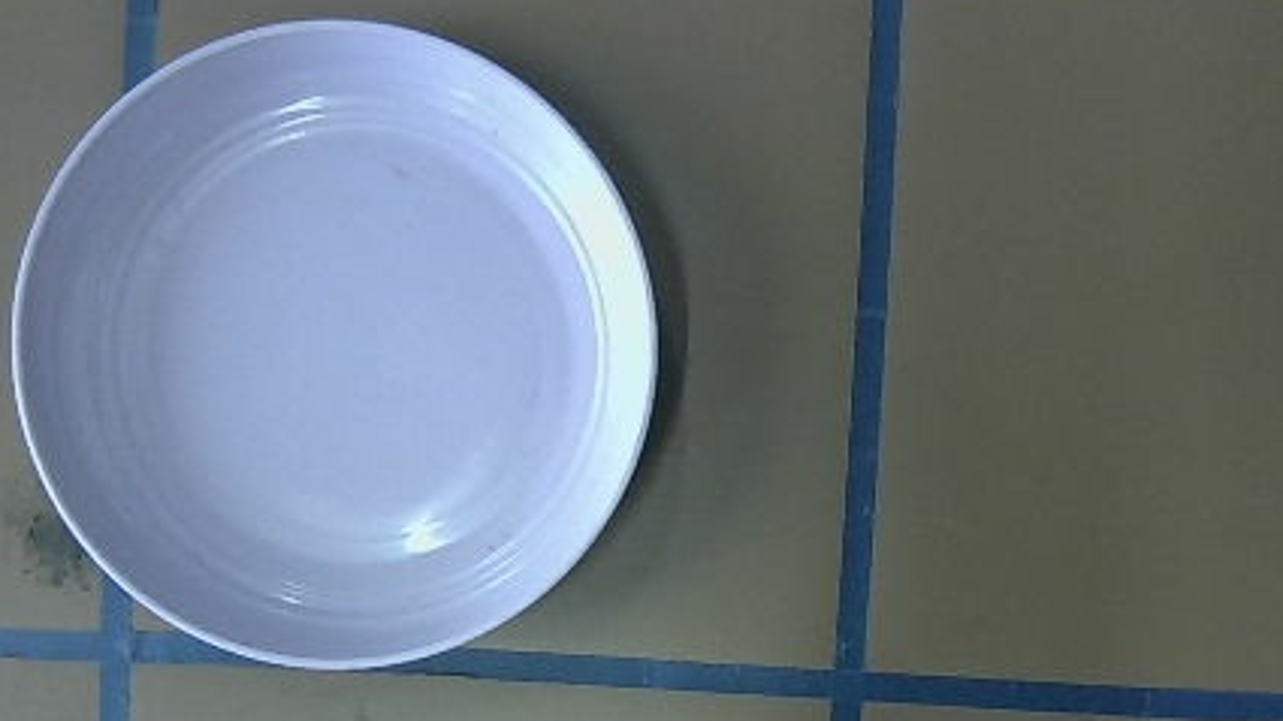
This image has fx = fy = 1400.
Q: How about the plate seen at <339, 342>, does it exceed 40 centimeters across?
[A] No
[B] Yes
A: [A] No
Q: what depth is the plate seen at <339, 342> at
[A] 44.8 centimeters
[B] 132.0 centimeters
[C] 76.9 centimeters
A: [A] 44.8 centimeters
